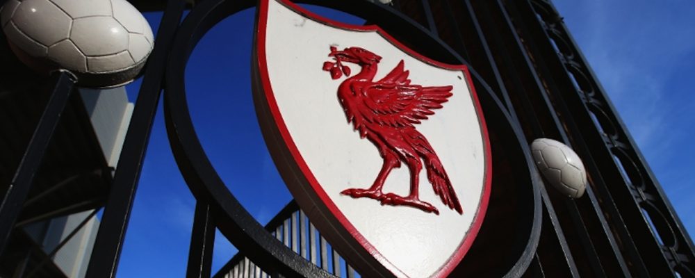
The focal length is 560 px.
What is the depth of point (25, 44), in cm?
84.7
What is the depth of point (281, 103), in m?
1.038
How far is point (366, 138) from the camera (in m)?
1.100
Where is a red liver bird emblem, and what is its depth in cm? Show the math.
Location: (393, 126)
Endpoints: (352, 48), (437, 213)
Apparent size = √((437 − 352)² + (213 − 48)²) = 186 px
Real size ≈ 39.3 cm
Depth = focal length × real size / apparent size = 560 × 39.3 / 186 = 118.3 cm
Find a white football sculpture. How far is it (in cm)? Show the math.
Location: (560, 166)
Endpoints: (536, 139), (583, 194)
Apparent size = √((583 − 536)² + (194 − 139)²) = 72 px
Real size ≈ 18.8 cm
Depth = focal length × real size / apparent size = 560 × 18.8 / 72 = 146.2 cm
